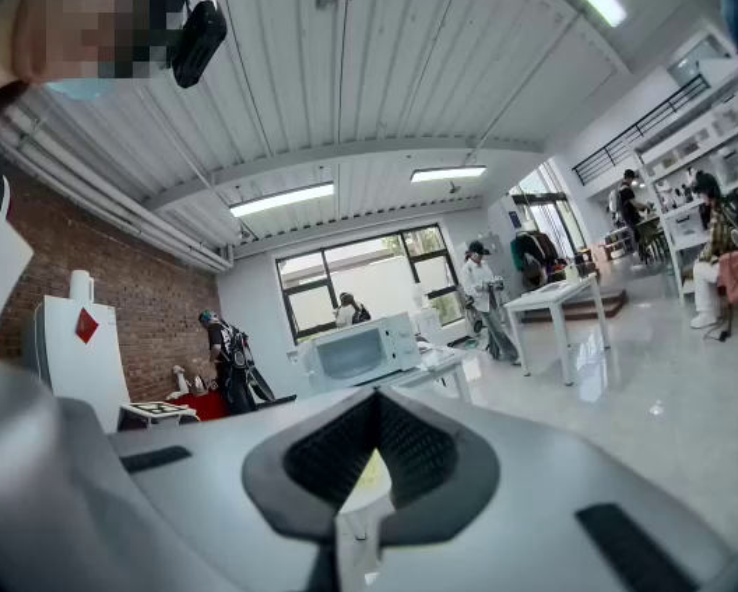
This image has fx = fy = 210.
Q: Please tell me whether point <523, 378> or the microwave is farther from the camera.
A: Point <523, 378>.
